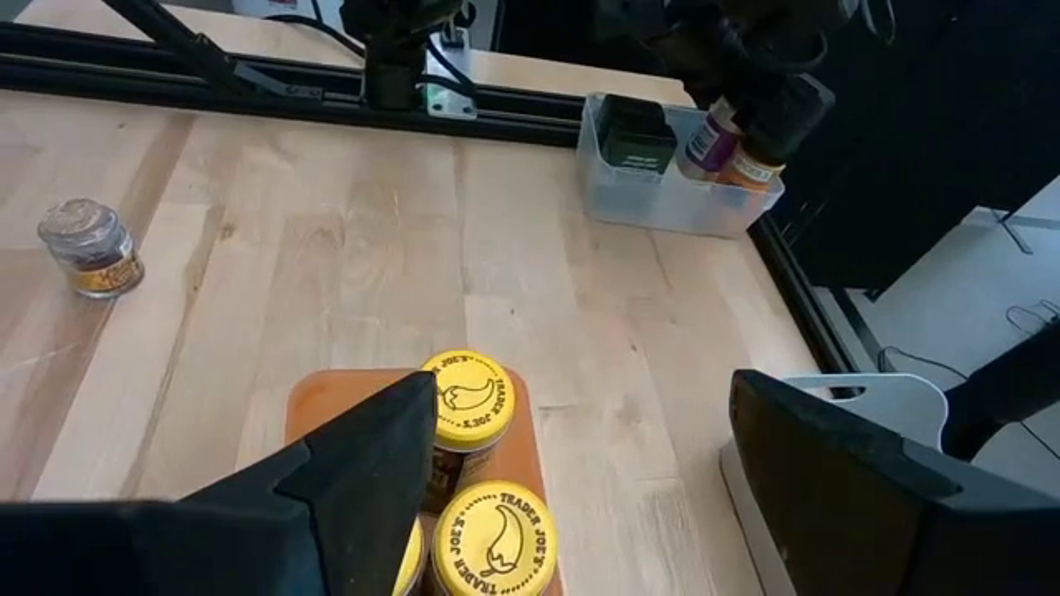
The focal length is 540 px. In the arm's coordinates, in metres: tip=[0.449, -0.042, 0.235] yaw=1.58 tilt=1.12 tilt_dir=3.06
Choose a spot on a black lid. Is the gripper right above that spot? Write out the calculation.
Black lid: pixel (789, 115)
Where the gripper would land: (504, 577)
Gap right in the picture: about 0.205 m
Gap up in the picture: about 0.328 m
Picture right, in the arm's axes = (cos(yaw), sin(yaw)) = (cos(1.58), sin(1.58)) = (-0.009, 1.000)
Picture up, in the arm's axes = (-sin(yaw), cos(yaw)) = (-1.000, -0.009)
Move = gap right * picture right + gap up * picture up = 0.205 * (-0.009, 1.000) + 0.328 * (-1.000, -0.009) = (-0.330, 0.202) m
Target = tip + move = (0.449, -0.042) + (-0.330, 0.202) = (0.119, 0.160) m
Distance to move = sqrt((-0.330)^2 + 0.202^2) = 0.387 m
Lined up (within 0.02 m)? 0.387 >= 0.02, so no
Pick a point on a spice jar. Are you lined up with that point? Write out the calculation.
Spice jar: pixel (83, 232)
Where the gripper would land: (504, 577)
Gap right in the picture: about -0.259 m
Gap up in the picture: about 0.188 m
Picture right, in the arm's axes = (cos(yaw), sin(yaw)) = (cos(1.58), sin(1.58)) = (-0.009, 1.000)
Picture up, in the arm's axes = (-sin(yaw), cos(yaw)) = (-1.000, -0.009)
Move = gap right * picture right + gap up * picture up = -0.259 * (-0.009, 1.000) + 0.188 * (-1.000, -0.009) = (-0.186, -0.261) m
Target = tip + move = (0.449, -0.042) + (-0.186, -0.261) = (0.263, -0.303) m
Distance to move = sqrt((-0.186)^2 + (-0.261)^2) = 0.320 m
Lined up (within 0.02 m)? 0.320 >= 0.02, so no
